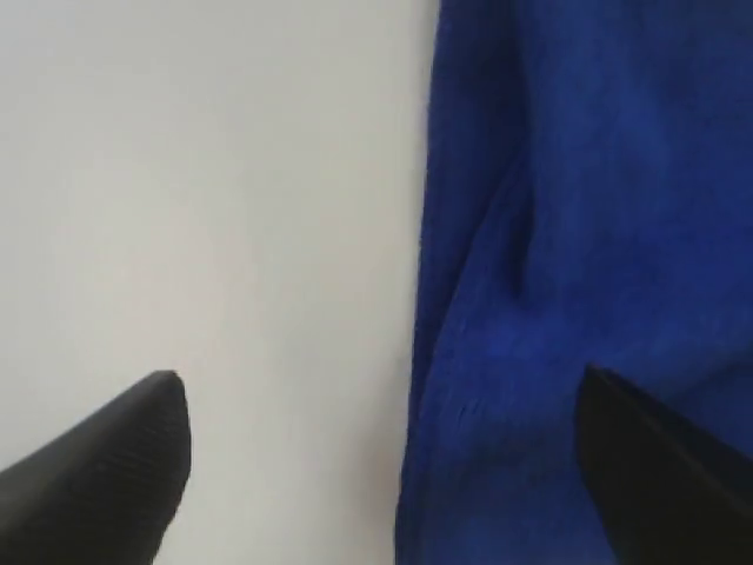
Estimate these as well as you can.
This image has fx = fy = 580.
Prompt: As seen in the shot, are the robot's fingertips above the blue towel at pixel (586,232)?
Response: no

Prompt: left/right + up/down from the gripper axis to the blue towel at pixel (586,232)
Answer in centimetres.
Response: right 5.5 cm, up 2.4 cm

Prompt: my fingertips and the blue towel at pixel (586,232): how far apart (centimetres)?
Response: approx 7.5 cm

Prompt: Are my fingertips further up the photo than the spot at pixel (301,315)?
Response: no

